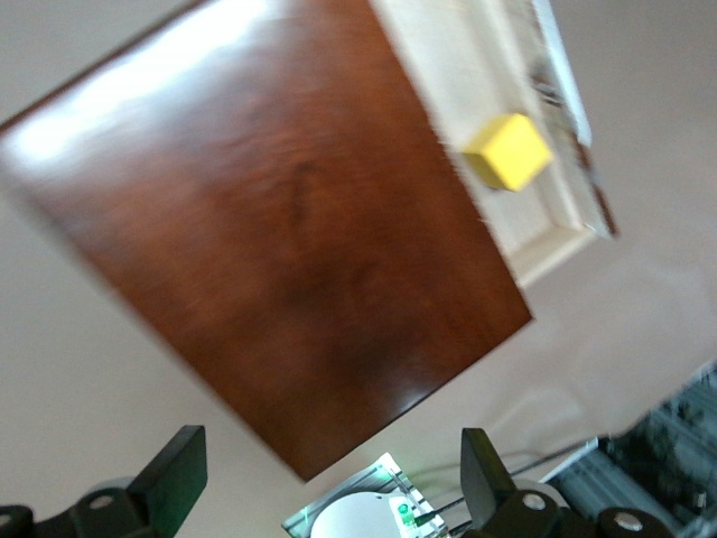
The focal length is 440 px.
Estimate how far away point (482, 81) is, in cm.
40.4
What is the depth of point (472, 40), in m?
0.389
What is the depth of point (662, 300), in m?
0.697
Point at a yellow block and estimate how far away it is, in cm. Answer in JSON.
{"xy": [509, 151], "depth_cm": 38.9}
